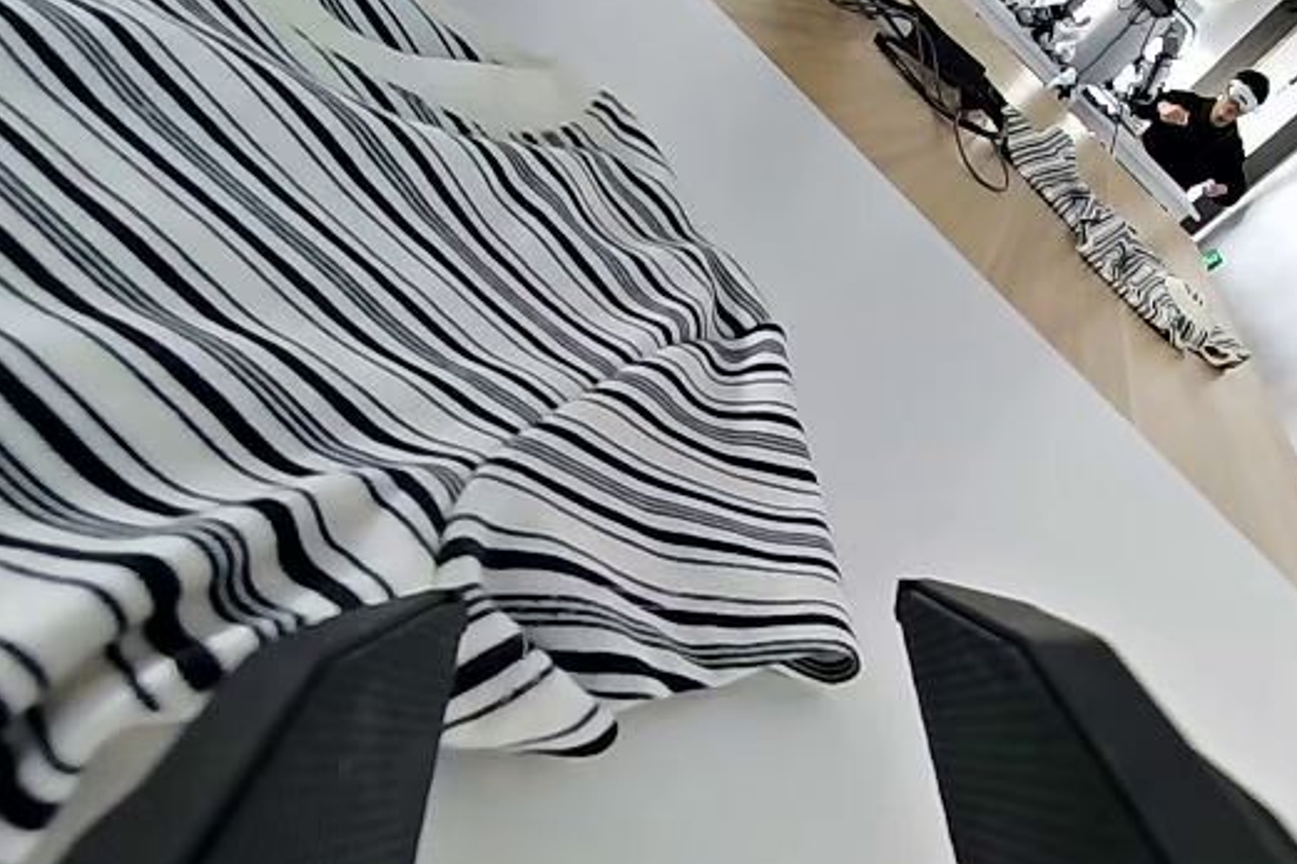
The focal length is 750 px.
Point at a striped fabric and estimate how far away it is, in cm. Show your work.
Position in the image: (1111, 250)
Opposite edges: (1008, 116), (1217, 367)
Size in the image = sqrt((1217 - 1008)**2 + (367 - 116)**2) = 327 px
Real size ~ 32.3 cm
Depth = focal length * real size / size in the image = 750 * 32.3 / 327 = 74.1 cm
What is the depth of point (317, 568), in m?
0.099
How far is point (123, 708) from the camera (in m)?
0.080
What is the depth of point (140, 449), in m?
0.095
